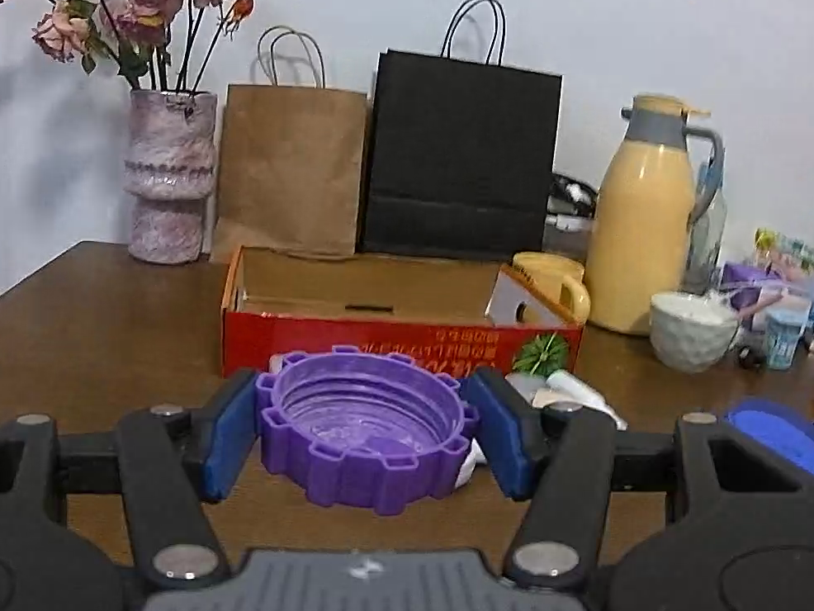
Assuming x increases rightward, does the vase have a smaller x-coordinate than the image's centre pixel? yes
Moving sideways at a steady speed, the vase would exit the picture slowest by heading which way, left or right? right
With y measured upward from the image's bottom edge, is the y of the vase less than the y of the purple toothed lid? no
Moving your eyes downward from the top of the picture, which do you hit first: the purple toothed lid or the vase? the vase
